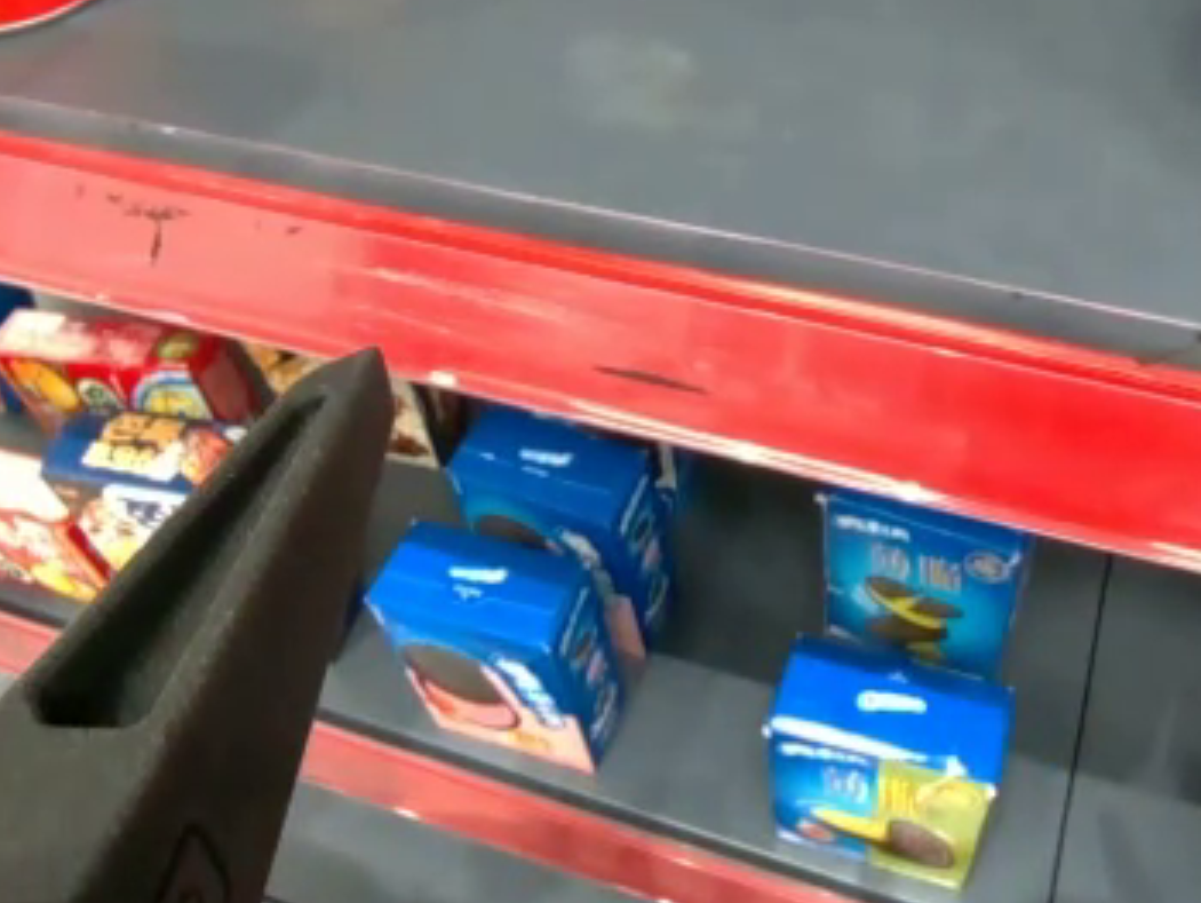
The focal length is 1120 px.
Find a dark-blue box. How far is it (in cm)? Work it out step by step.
Pixel: (887, 729)
Edge pixels: (765, 730), (998, 791)
Size in pixels = √((998 - 765)² + (791 - 730)²) = 241 px
Actual size ≈ 10.4 cm
Depth = focal length · actual size / size in pixels = 1120 · 10.4 / 241 = 48.3 cm
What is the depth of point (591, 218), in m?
0.266
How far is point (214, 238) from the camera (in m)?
0.292
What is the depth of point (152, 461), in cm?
58.1
